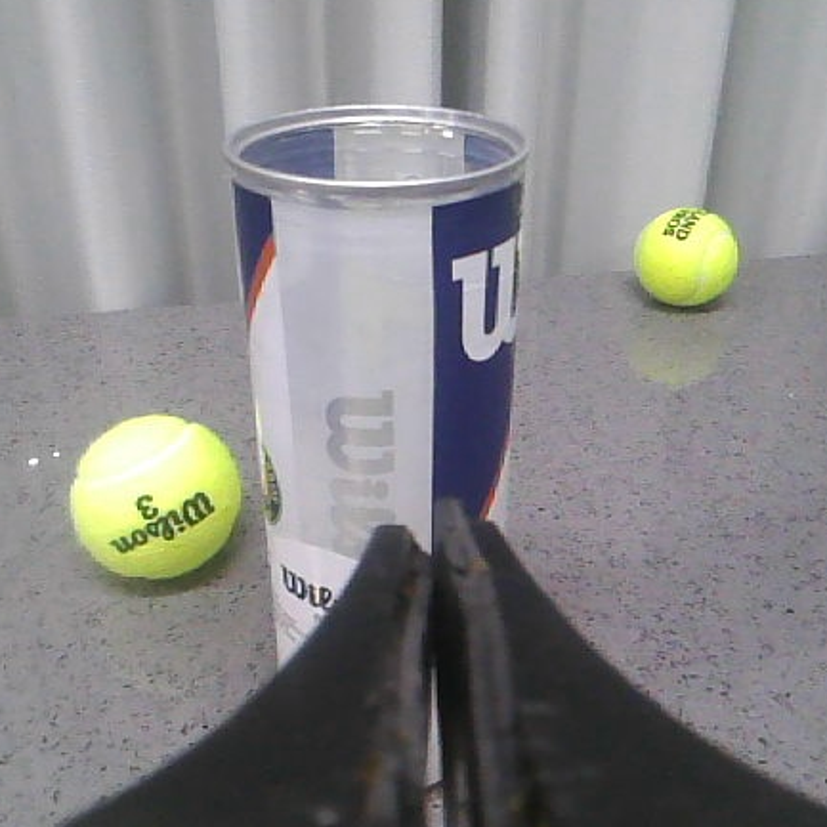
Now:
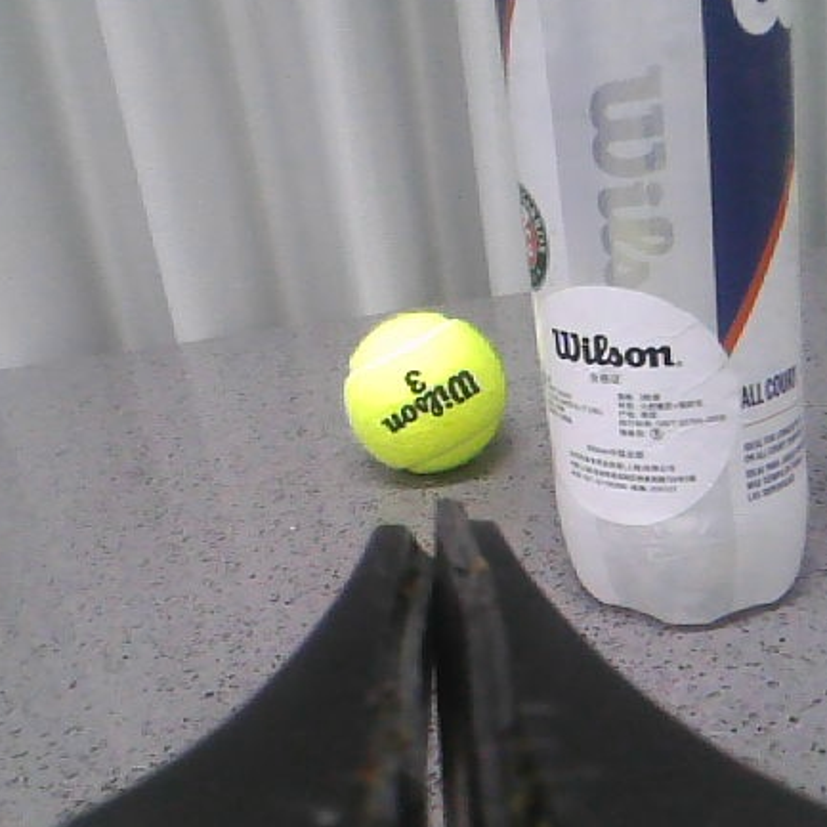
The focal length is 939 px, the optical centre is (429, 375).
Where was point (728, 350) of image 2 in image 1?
hidden
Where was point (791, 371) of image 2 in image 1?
hidden
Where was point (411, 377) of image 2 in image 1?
[143, 502]
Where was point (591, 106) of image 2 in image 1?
[327, 410]
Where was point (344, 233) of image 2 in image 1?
[79, 222]
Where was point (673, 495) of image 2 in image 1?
hidden
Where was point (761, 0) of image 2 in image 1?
[488, 333]
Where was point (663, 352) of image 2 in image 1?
hidden
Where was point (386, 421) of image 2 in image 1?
[114, 542]
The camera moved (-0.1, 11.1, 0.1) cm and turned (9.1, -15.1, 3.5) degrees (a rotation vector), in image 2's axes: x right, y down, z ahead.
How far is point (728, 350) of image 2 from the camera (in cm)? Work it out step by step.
Same point in image 1: hidden, so can't triangulate
Depth by eye ≈ 24.3 cm
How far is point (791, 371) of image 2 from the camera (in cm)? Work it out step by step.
Same point in image 1: hidden, so can't triangulate
Depth by eye ≈ 25.5 cm
